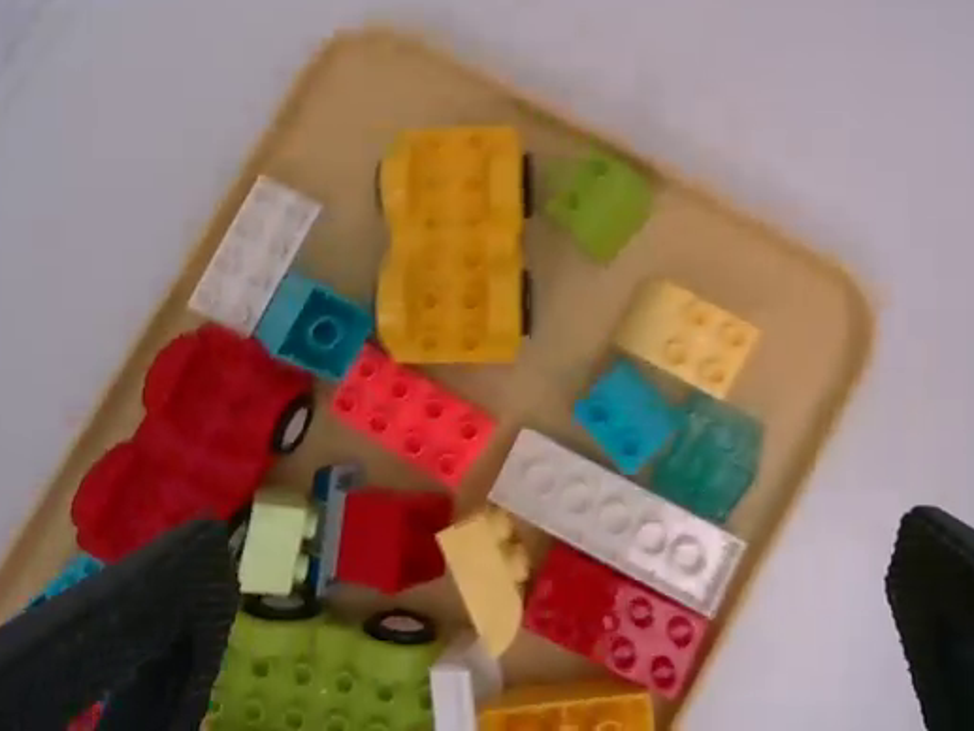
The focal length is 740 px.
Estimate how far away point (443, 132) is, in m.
0.310
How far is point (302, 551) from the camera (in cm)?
28.7
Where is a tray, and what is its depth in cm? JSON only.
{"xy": [826, 321], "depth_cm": 31.0}
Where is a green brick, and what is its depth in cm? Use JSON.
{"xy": [600, 200], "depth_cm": 29.7}
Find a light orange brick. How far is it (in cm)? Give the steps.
Position in the image: (690, 338)
Edge pixels: (632, 308), (742, 365)
Apparent size = √((742 − 632)² + (365 − 308)²) = 124 px
Actual size ≈ 5.0 cm
Depth = focal length × actual size ÷ apparent size = 740 × 5.0 ÷ 124 = 29.8 cm
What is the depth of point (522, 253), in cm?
32.4
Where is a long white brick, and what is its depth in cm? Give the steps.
Position in the image: (618, 519)
Edge pixels: (504, 463), (730, 581)
Apparent size = √((730 − 504)² + (581 − 463)²) = 255 px
Actual size ≈ 10.0 cm
Depth = focal length × actual size ÷ apparent size = 740 × 10.0 ÷ 255 = 29.0 cm
